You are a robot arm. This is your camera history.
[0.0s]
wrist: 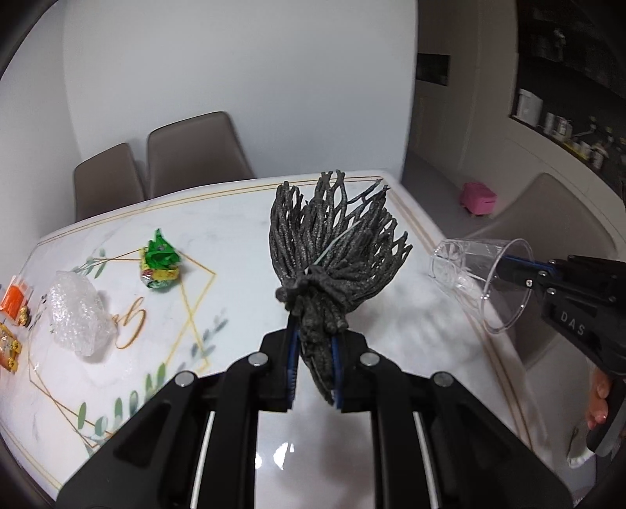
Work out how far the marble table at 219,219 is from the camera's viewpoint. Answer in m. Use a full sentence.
Relative to the camera, the marble table at 219,219 sits at a depth of 0.462m.
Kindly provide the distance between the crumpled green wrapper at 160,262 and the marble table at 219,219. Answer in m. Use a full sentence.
The direct distance between the crumpled green wrapper at 160,262 and the marble table at 219,219 works out to 0.184m.
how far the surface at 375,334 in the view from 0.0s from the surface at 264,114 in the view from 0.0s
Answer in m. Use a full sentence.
A string stretched from the surface at 375,334 in the view from 0.0s to the surface at 264,114 in the view from 0.0s would measure 0.977m.
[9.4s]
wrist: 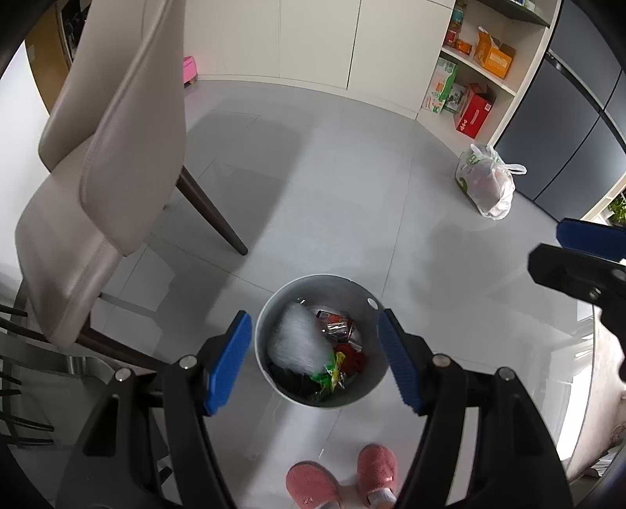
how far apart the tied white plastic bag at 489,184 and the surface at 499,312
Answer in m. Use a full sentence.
From the tied white plastic bag at 489,184 to the surface at 499,312 it is 0.507m.
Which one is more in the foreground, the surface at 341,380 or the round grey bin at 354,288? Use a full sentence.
Of the surface at 341,380 and the round grey bin at 354,288, the one in front from the camera's view is the round grey bin at 354,288.
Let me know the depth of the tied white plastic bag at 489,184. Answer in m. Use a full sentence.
From the lens, the tied white plastic bag at 489,184 is about 0.759m away.
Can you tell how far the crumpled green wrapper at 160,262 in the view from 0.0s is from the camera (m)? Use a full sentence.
From the lens, the crumpled green wrapper at 160,262 in the view from 0.0s is about 0.301m away.
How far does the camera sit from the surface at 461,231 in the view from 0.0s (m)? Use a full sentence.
Measured from the camera, the surface at 461,231 in the view from 0.0s is 1.603m away.
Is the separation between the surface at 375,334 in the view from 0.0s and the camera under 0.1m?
Nope.
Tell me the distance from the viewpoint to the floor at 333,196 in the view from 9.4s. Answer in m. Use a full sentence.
From where the picture was taken, the floor at 333,196 in the view from 9.4s is about 0.823m away.
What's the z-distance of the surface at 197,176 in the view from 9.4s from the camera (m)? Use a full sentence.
The z-distance from the camera to the surface at 197,176 in the view from 9.4s is 0.843m.
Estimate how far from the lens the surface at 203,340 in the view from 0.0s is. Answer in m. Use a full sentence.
Along the camera's viewing axis, the surface at 203,340 in the view from 0.0s is 0.275m out.
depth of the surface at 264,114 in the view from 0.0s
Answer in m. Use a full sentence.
The surface at 264,114 in the view from 0.0s is at a depth of 0.895m.
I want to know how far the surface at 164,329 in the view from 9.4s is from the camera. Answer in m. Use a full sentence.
The camera is separated from the surface at 164,329 in the view from 9.4s by 0.578m.
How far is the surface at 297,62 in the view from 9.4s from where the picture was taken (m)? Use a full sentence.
The z-distance from the camera to the surface at 297,62 in the view from 9.4s is 1.083m.
